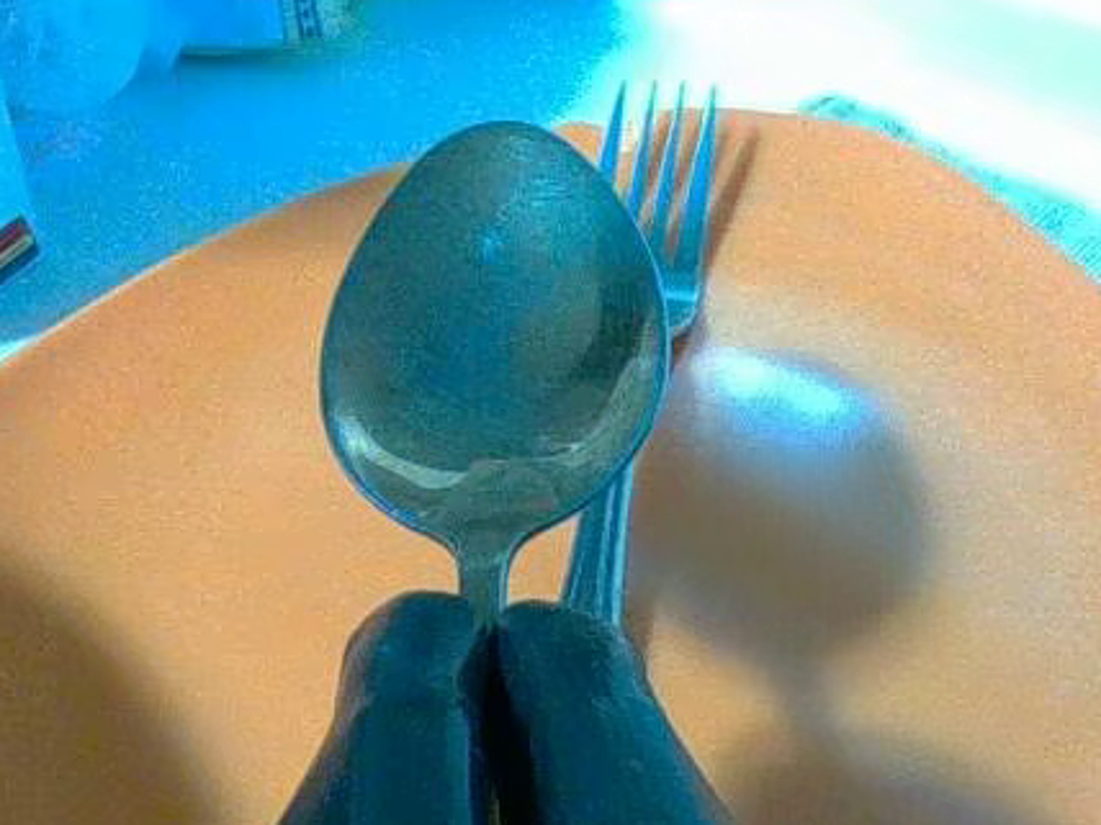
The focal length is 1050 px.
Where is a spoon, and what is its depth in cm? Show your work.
Location: (497, 322)
Edge pixels: (366, 494), (618, 199)
Size in pixels = √((618 − 366)² + (494 − 199)²) = 388 px
Physical size ≈ 4.8 cm
Depth = focal length × physical size / size in pixels = 1050 × 4.8 / 388 = 13.0 cm
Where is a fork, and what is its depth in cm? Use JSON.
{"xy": [595, 587], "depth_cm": 16.3}
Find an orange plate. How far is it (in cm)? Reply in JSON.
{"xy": [919, 533], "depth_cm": 17.1}
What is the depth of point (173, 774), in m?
0.15
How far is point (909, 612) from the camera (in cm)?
16.2
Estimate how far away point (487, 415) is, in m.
0.13
